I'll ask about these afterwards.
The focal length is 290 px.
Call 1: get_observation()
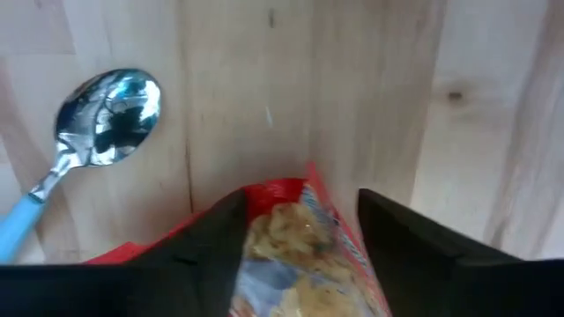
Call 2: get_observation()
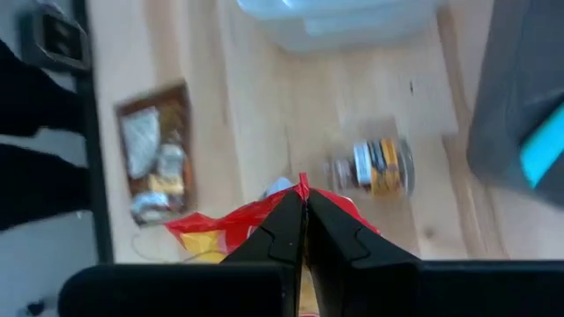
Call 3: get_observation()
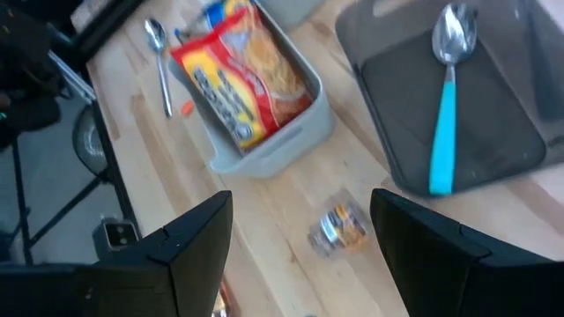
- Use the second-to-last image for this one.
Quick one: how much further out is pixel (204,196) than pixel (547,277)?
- 225 millimetres
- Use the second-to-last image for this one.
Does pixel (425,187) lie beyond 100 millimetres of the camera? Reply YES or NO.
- YES
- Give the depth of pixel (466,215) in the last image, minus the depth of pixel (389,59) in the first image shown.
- 157 millimetres
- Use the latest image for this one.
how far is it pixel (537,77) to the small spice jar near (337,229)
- 230 millimetres
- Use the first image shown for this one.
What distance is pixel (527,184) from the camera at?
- 114 millimetres
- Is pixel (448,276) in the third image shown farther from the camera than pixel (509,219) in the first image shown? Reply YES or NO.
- NO
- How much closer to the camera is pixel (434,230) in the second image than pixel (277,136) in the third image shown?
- 57 millimetres
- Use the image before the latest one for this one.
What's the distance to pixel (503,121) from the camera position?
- 209 millimetres
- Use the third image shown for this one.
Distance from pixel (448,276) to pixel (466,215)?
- 234 millimetres
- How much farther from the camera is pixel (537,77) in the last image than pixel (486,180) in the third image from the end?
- 148 millimetres
